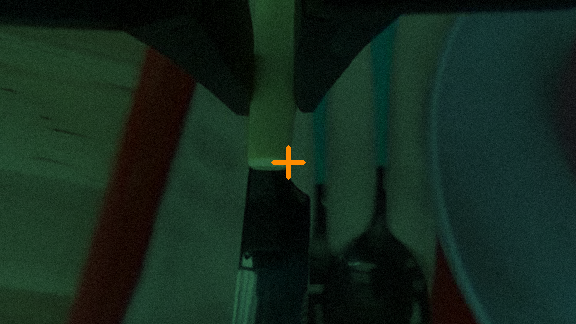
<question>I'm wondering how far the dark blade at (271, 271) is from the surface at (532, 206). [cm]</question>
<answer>15.5 cm</answer>
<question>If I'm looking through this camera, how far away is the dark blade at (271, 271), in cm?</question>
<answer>10.1 cm</answer>
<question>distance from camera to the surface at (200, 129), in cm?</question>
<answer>16.5 cm</answer>
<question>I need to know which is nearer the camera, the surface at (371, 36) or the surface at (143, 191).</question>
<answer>The surface at (371, 36)</answer>
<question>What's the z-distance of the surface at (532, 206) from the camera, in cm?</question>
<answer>18.8 cm</answer>
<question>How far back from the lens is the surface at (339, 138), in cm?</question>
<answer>17.7 cm</answer>
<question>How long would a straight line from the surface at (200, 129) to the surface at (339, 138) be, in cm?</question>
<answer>6.1 cm</answer>
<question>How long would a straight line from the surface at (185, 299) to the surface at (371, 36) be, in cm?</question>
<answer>12.4 cm</answer>
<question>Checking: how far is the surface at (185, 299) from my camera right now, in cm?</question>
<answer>15.0 cm</answer>
